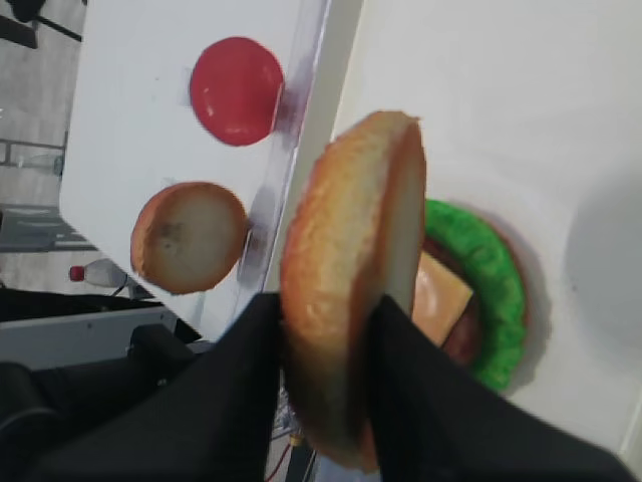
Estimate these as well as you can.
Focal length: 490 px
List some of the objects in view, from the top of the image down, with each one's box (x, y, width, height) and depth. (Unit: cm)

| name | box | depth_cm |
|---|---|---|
| green lettuce ring | [424, 200, 102, 191] | 25.9 |
| brown burger patty | [422, 236, 61, 131] | 25.1 |
| cheese slice | [412, 252, 60, 94] | 24.6 |
| clear plastic bottle | [69, 258, 66, 30] | 101.7 |

